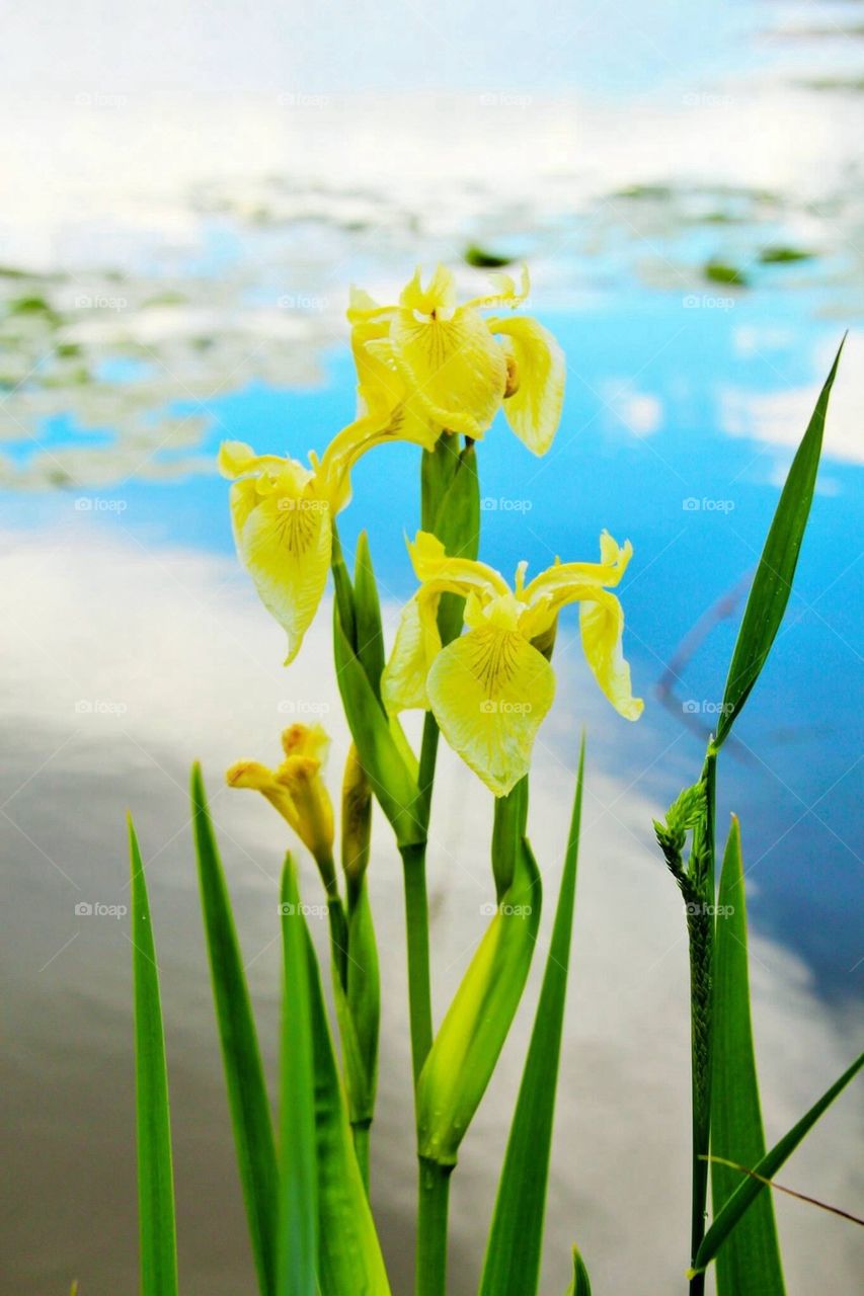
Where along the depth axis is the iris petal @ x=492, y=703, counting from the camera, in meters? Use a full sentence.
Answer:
Along the camera's viewing axis, the iris petal @ x=492, y=703 is 0.489 m out.
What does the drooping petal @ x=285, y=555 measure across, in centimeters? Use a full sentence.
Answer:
The drooping petal @ x=285, y=555 measures 2.8 cm across.
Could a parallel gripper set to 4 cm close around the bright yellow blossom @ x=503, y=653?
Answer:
No.
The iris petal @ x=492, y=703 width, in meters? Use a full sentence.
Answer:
The width across the iris petal @ x=492, y=703 works out to 0.036 m.
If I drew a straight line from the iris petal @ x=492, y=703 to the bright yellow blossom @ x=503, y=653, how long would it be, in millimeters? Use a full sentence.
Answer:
The iris petal @ x=492, y=703 and the bright yellow blossom @ x=503, y=653 are 16 mm apart.
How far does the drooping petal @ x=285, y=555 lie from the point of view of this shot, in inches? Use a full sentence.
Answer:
Measured from the camera, the drooping petal @ x=285, y=555 is 20.2 in away.
